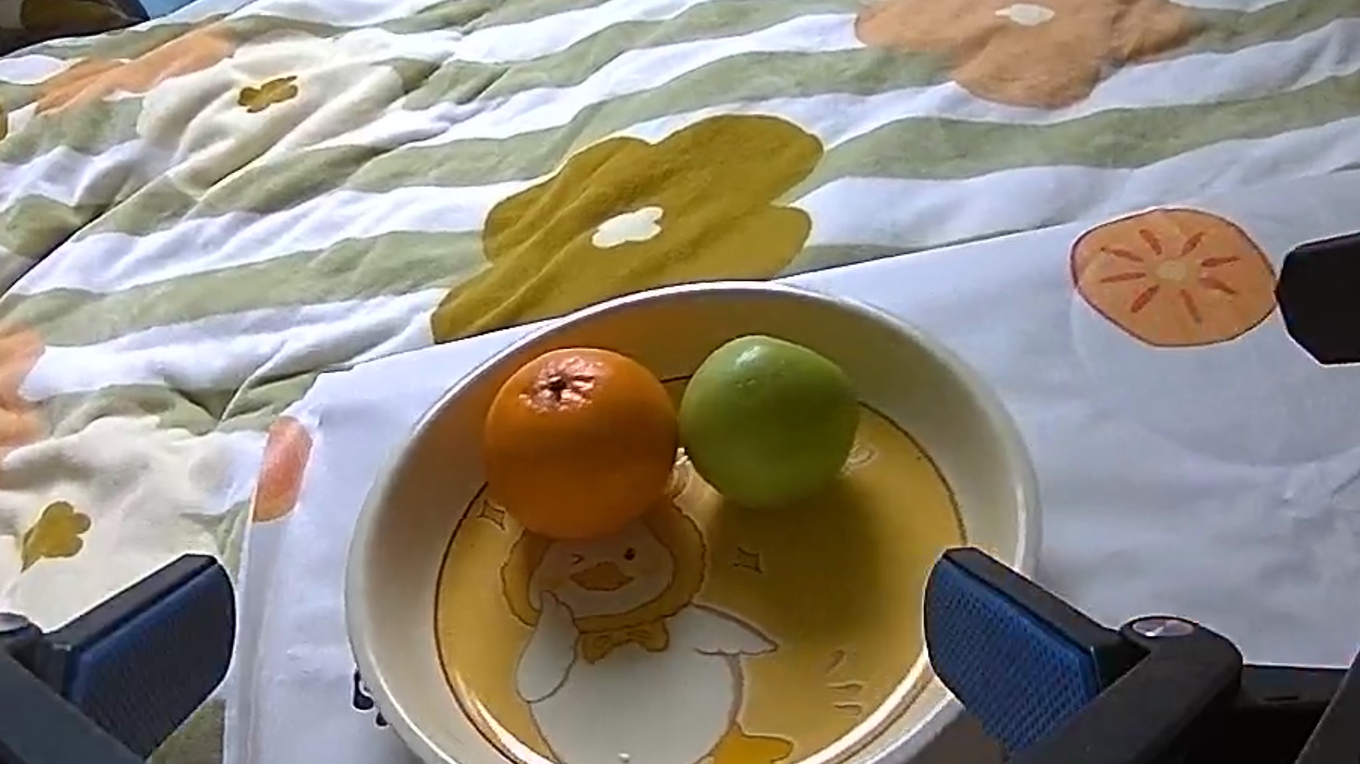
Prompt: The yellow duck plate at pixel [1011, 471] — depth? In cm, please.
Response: 29.7 centimeters.

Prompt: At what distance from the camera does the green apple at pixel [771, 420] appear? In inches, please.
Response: 12.5 inches.

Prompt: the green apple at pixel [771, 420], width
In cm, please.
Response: 5.2 centimeters.

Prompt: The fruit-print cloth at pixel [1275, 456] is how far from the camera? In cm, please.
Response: 31.3 centimeters.

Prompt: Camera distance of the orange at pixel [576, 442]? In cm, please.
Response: 32.7 centimeters.

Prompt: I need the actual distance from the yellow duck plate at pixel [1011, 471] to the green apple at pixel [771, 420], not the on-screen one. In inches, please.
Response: 2.8 inches.

